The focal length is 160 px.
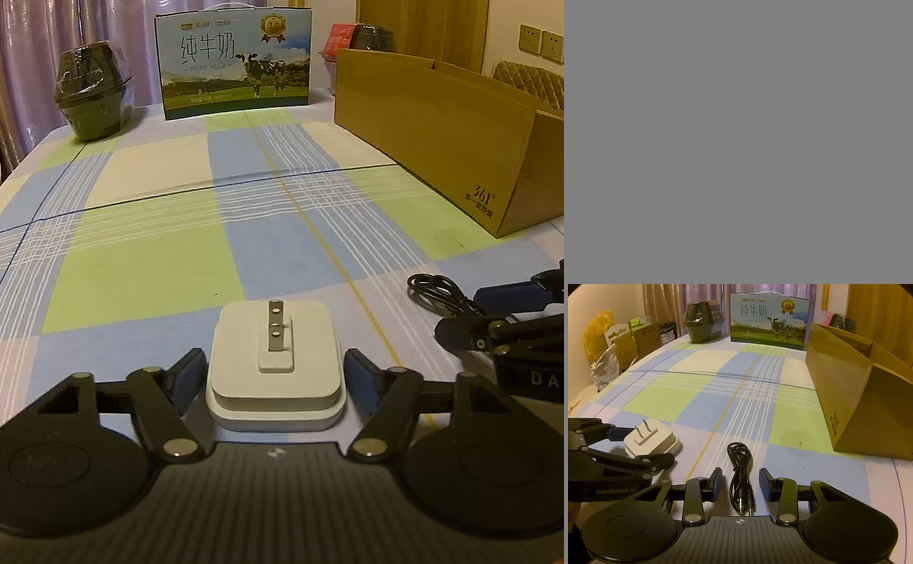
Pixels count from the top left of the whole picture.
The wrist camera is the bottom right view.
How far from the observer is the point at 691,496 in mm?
74

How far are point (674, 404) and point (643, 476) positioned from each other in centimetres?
18.9

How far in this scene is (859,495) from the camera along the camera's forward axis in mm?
146

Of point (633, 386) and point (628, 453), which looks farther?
point (633, 386)

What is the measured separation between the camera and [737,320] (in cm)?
47.9

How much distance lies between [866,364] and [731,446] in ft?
0.583

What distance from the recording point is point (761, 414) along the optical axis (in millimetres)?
250

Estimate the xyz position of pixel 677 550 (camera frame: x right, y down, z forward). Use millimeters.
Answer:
(-20, 37, 38)

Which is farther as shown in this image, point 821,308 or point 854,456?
point 821,308

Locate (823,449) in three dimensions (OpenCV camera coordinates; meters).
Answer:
(0.113, 0.022, 0.199)

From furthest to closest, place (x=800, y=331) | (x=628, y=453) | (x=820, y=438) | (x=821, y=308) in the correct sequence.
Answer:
(x=821, y=308), (x=800, y=331), (x=820, y=438), (x=628, y=453)

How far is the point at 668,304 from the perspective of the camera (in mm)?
1208

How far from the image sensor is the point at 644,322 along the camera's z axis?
100.2cm

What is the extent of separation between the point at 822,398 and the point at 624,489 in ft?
1.012

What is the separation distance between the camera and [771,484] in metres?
0.101

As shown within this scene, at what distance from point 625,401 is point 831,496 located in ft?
1.274

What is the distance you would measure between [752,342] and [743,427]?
445mm

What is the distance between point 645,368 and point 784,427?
1.434ft

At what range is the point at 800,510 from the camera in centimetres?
13.2

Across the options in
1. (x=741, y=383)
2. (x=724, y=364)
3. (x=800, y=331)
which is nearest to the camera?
(x=741, y=383)

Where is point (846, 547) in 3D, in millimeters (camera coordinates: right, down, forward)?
(35, 38, 34)

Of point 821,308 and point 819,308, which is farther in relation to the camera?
point 819,308

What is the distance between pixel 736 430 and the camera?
224 mm
